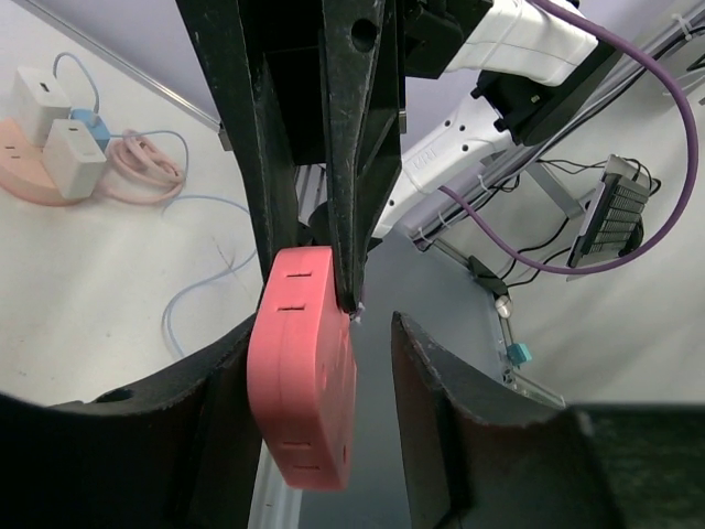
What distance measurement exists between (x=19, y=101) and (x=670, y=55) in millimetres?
843

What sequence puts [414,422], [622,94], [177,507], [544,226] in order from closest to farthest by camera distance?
[177,507]
[414,422]
[622,94]
[544,226]

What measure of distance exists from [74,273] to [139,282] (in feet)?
0.20

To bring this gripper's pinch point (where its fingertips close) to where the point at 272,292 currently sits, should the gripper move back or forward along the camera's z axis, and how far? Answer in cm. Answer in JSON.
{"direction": "back", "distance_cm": 3.6}

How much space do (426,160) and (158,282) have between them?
13.07 inches

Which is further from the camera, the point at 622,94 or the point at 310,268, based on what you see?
the point at 622,94

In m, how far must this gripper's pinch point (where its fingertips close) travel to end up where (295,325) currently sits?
0.05

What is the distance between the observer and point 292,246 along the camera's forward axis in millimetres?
150

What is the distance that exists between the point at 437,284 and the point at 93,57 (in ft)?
2.29

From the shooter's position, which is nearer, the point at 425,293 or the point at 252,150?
the point at 252,150

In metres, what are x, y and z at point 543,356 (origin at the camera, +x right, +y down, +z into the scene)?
(0.575, 0.266, 1.280)

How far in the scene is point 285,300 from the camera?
11.0 cm

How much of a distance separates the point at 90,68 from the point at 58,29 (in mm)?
85

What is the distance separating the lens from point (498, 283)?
1.03 metres

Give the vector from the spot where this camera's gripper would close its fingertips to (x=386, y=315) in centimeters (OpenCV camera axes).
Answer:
(6.4, 6.3, 56.8)

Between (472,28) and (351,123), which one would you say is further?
(472,28)

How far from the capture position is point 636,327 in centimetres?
116.1

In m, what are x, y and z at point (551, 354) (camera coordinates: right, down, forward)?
(0.593, 0.257, 1.269)

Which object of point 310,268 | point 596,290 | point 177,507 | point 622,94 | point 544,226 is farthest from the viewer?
point 596,290

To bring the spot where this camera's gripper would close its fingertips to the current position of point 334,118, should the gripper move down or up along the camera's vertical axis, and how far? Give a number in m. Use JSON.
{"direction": "up", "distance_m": 0.061}

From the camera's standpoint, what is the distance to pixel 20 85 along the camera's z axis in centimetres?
42.1

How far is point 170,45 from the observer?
0.68 metres

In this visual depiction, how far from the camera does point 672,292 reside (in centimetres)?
107.3

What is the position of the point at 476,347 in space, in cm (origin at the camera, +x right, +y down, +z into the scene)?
(24.6, 15.8, 84.5)

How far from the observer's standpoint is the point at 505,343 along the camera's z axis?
3.015ft

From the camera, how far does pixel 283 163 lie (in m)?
0.16

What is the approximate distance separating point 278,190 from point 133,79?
65.8 centimetres
